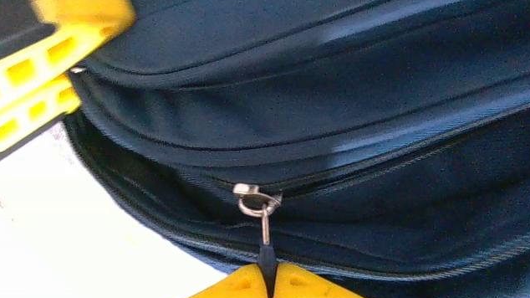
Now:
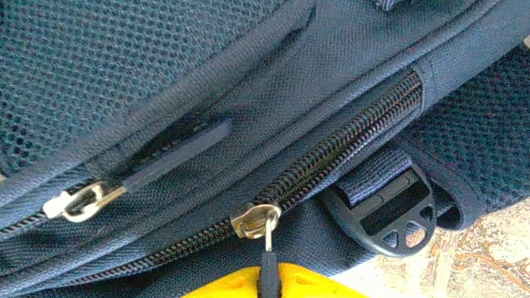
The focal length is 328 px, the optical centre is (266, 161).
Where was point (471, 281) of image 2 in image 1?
out of view
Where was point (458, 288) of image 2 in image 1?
out of view
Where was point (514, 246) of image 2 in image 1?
out of view
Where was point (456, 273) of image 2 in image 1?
out of view
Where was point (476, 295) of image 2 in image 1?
out of view
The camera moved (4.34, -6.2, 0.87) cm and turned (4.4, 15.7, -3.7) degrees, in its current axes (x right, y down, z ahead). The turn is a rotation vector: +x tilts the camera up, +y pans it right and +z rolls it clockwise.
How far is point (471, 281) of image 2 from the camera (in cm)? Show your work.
Same point in image 1: out of view, so can't triangulate
Depth by eye ~ 16.6 cm
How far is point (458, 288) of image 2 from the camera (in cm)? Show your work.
Same point in image 1: out of view, so can't triangulate
Depth by eye ~ 16.6 cm
